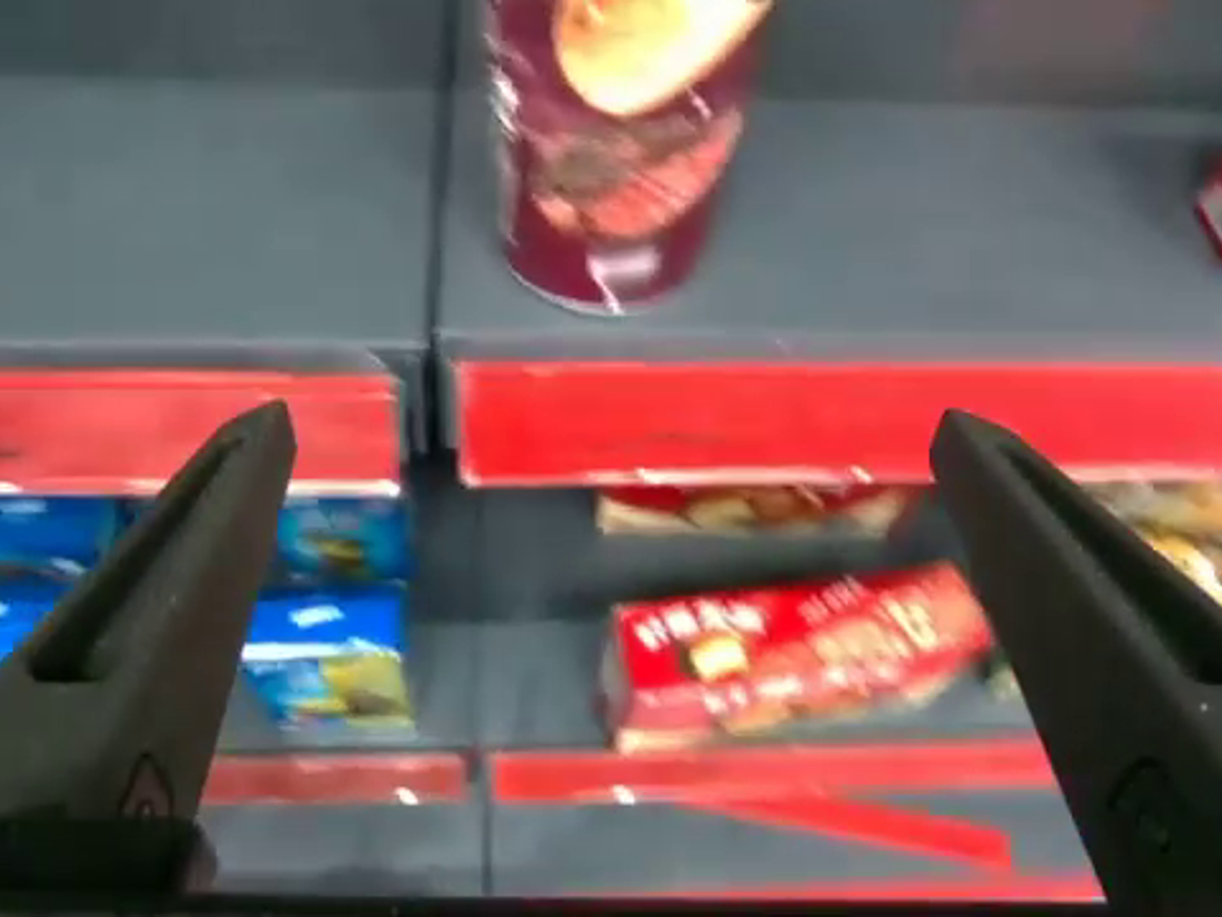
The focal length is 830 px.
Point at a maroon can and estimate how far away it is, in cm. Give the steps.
Pixel: (614, 141)
Opposite edges: (500, 157), (729, 157)
Apparent size = 729 - 500 = 229 px
Real size: about 6.0 cm
Distance = focal length * real size / apparent size = 830 * 6.0 / 229 = 21.7 cm
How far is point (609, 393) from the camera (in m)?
0.242
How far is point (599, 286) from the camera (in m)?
0.237
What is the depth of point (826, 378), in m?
0.244
